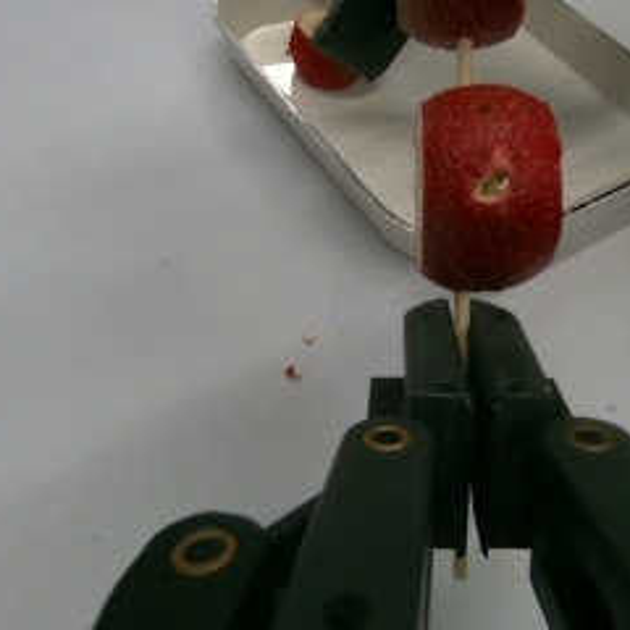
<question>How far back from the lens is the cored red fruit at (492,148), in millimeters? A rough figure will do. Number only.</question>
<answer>74</answer>
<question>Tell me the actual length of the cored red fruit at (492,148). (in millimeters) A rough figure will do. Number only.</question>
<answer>28</answer>
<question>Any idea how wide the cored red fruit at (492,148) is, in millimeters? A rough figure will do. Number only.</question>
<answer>19</answer>
